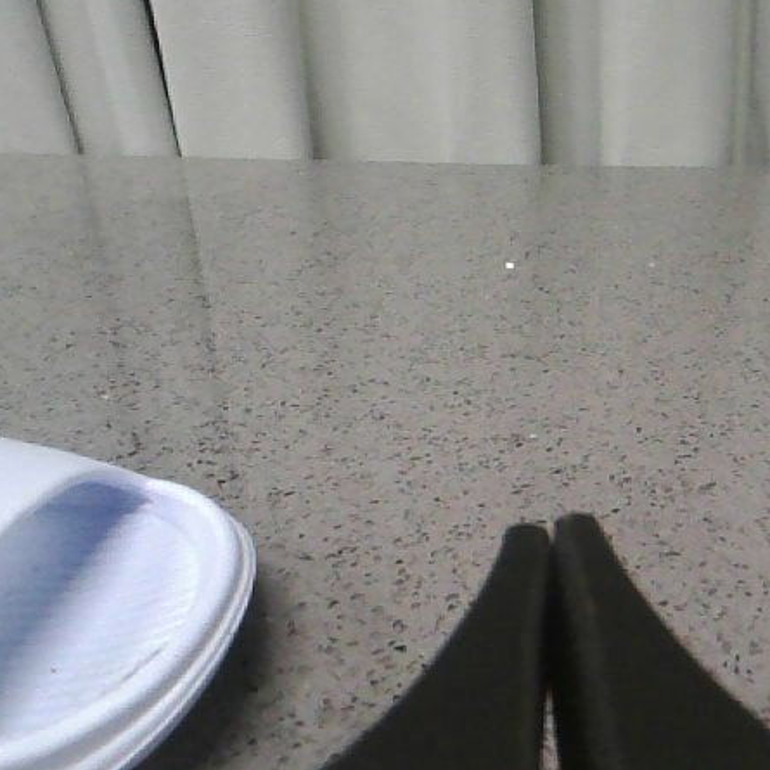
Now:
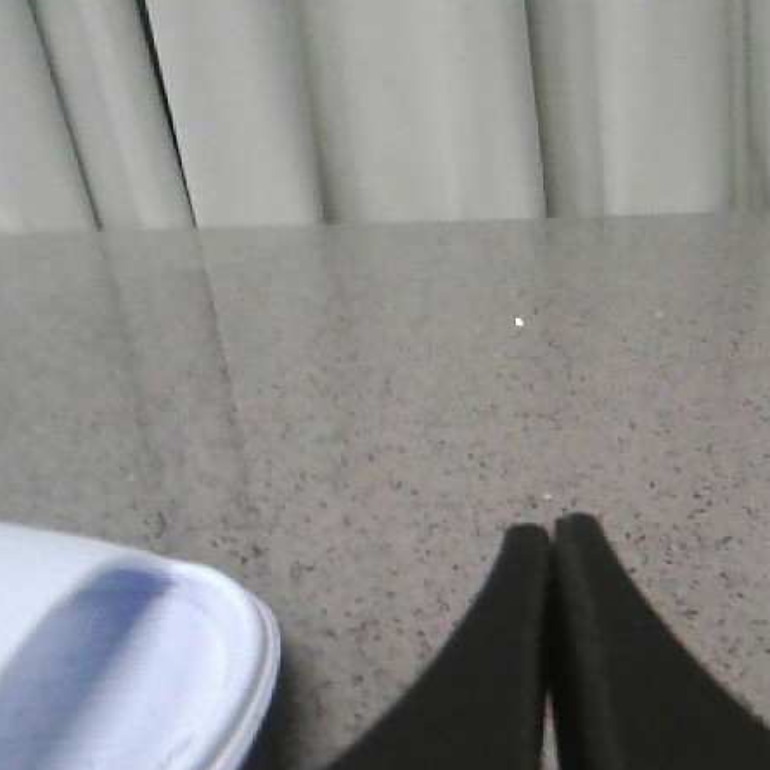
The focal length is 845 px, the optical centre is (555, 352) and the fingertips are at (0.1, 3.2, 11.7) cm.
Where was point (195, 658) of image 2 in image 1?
[167, 575]
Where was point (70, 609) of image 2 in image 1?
[39, 520]
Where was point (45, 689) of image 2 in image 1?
[10, 597]
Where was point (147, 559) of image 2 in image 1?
[121, 475]
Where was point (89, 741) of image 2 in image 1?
[54, 649]
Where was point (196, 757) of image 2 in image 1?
[164, 668]
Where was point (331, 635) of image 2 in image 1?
[307, 560]
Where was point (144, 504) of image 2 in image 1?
[118, 423]
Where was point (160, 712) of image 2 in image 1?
[129, 623]
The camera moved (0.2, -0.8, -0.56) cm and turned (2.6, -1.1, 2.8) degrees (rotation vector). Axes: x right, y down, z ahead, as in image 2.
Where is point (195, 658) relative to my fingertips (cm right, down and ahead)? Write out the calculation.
Match in image 1: (167, 575)
Lens distortion: small
With the camera's turn undone = (167, 575) rotated by (-2.6, 1.1, -2.8) degrees = (194, 633)
Parallax in y = 633 − 658 = -25 px
Pixels from centre = 633 − 352 = 281 px
Depth = (focal length × move down − pixels from centre × move ahead) ÷ parallax = (845 × (-0.8) − 281 × (-0.56)) ÷ (-25) = (-676 − (-157.36)) ÷ (-25) = -518.64 ÷ (-25) = 20.7 cm
Right of the camera = (x − centre x) × depth ÷ focal length = (195 − 555) × 20.7 ÷ 845 = -8.8 cm
Down from the camera = (y − centre y) × depth ÷ focal length = (658 − 352) × 20.7 ÷ 845 = 7.5 cm
Offset = (right, down, depth) − fingertips = (-8.8, 7.5, 20.7) − (0.1, 3.2, 11.7) = (-8.9, 4.3, 9.0) cm
Would the fingertips close on that exact spot? no
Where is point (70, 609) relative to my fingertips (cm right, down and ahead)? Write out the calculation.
Match in image 1: (39, 520)
Lens distortion: small
With the camera's turn undone = (39, 520) rotated by (-2.6, 1.1, -2.8) degrees = (65, 583)
Parallax in y = 583 − 609 = -26 px
Pixels from centre = 583 − 352 = 231 px
Depth = (focal length × move down − pixels from centre × move ahead) ÷ parallax = (845 × (-0.8) − 231 × (-0.56)) ÷ (-26) = (-676 − (-129.36)) ÷ (-26) = -546.64 ÷ (-26) = 21.0 cm
Right of the camera ≈ -11.9 cm
Down from the camera ≈ 6.3 cm
Offset = (right, down, depth) − fingertips = (-11.9, 6.3, 21.0) − (0.1, 3.2, 11.7) = (-12.0, 3.1, 9.3) cm
Would the fingertips close on that exact spot? no
